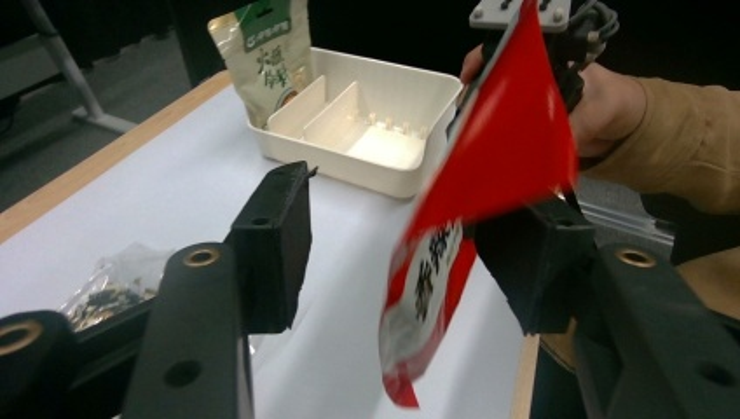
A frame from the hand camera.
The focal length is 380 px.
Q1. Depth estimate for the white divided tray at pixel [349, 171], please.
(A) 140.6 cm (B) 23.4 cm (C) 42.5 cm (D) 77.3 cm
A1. C

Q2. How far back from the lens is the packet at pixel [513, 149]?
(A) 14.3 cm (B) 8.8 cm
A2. B

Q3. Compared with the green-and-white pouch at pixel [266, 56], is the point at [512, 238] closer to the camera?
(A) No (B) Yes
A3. B

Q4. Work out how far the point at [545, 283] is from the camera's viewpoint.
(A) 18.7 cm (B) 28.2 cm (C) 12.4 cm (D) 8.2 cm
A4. D

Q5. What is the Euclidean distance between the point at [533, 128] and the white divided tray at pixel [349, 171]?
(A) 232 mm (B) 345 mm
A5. B

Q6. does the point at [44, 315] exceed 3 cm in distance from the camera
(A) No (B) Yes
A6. B

